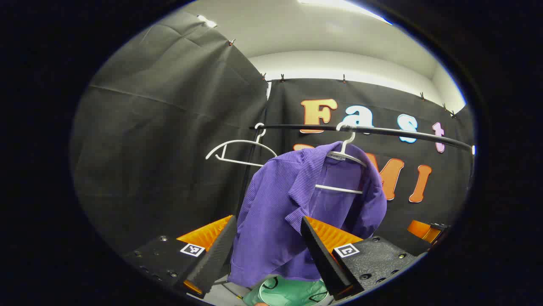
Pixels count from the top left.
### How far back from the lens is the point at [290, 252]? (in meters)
The camera sees the point at [290, 252] at a depth of 0.264 m.

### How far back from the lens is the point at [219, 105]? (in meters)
The camera sees the point at [219, 105] at a depth of 0.645 m.

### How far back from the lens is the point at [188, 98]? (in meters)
The camera sees the point at [188, 98] at a depth of 0.464 m.

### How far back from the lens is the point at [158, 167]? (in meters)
The camera sees the point at [158, 167] at a depth of 0.389 m.

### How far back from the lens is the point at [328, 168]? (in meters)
The camera sees the point at [328, 168] at a depth of 0.321 m.

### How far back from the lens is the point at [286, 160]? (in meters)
The camera sees the point at [286, 160] at a depth of 0.292 m.

